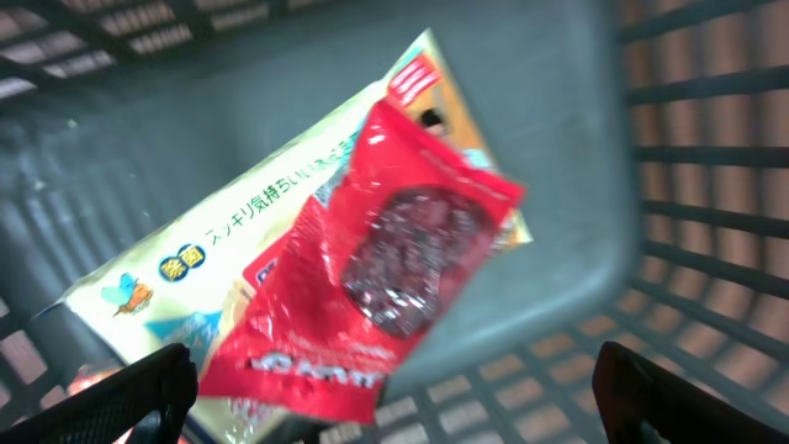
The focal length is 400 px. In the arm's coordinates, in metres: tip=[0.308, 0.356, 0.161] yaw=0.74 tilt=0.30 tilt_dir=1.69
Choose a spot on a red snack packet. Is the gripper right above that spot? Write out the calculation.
Red snack packet: at (396, 228)
Going straight down, the gripper lands at: (356, 249)
Offset right in the image ~ 0.019 m
Offset up in the image ~ 0.010 m
Image right, in the arm's axes = (cos(yaw), sin(yaw)) = (cos(0.74), sin(0.74)) = (0.738, 0.674)
Image up, in the arm's axes = (-sin(yaw), cos(yaw)) = (-0.674, 0.738)
Move = offset right * image right + offset up * image up = 0.019 * (0.738, 0.674) + 0.010 * (-0.674, 0.738) = (0.007, 0.020) m
Goal = tip + move = (0.308, 0.356) + (0.007, 0.020) = (0.315, 0.376) m
Length of the move = sqrt(0.007**2 + 0.020**2) = 0.021 m
Lined up (within 0.02 m)? 0.021 >= 0.02, so no
